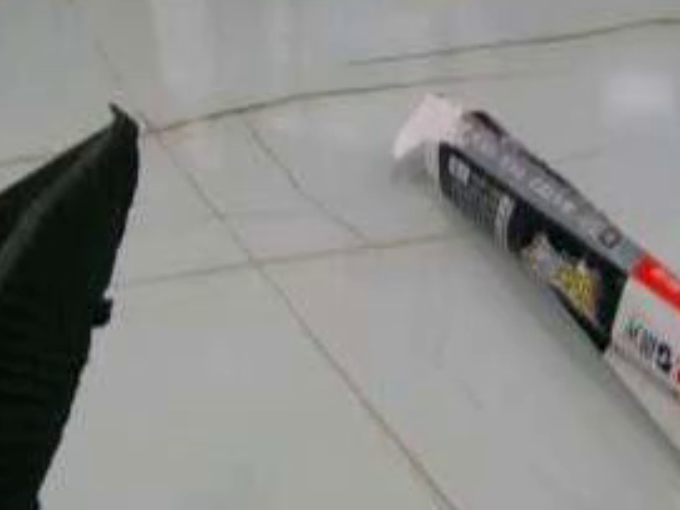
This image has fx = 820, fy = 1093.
1. Point 196,48 and point 570,275: distance (cm)? Roughly is fine.
31
2. Point to the long flattened wrapper, then give the depth in cm.
595,282, 28 centimeters
3. Which object, point 204,219 or point 528,26, has more distance to the camera?
point 528,26
